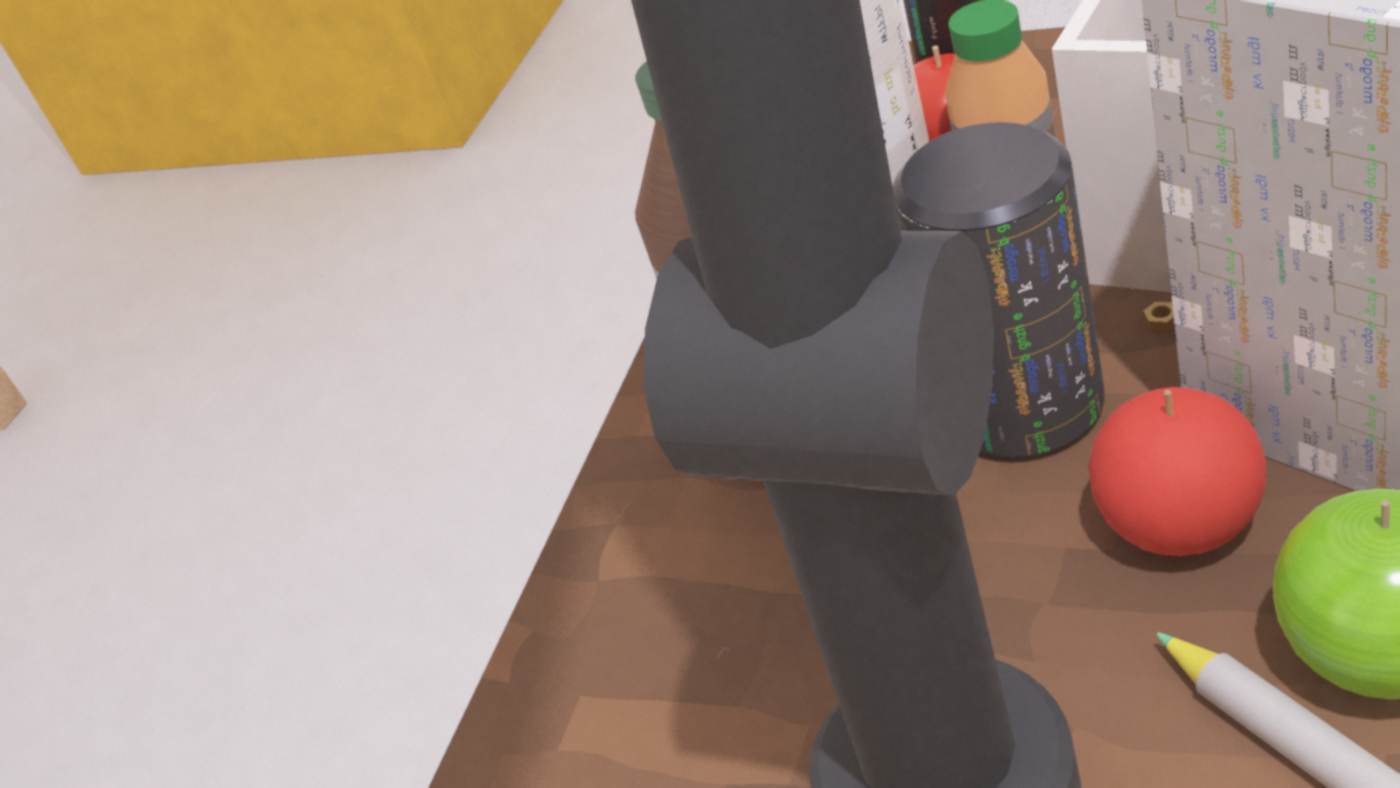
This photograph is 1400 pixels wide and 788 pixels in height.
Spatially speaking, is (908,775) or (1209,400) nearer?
(908,775)

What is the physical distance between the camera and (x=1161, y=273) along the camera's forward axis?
68.3 centimetres

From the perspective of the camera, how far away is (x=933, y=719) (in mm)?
453

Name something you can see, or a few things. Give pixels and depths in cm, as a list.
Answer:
- can [1025,272]: 57.3 cm

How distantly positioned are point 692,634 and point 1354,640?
0.24m

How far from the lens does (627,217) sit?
6.764 ft

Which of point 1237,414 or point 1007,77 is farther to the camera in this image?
point 1007,77

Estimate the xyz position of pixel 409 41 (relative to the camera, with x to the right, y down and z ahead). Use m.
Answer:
(-0.408, -0.495, 2.217)

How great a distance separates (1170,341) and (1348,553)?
194mm

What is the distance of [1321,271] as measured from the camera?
0.52 m

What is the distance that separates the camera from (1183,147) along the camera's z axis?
0.53m

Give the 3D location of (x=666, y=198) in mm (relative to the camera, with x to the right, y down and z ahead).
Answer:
(-12, -72, 583)

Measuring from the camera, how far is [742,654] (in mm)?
598

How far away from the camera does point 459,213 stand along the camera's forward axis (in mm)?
2187

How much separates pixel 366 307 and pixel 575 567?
1.47 m

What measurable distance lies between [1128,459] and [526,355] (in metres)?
1.39

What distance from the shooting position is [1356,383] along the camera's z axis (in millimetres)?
544

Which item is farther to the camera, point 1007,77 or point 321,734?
point 321,734
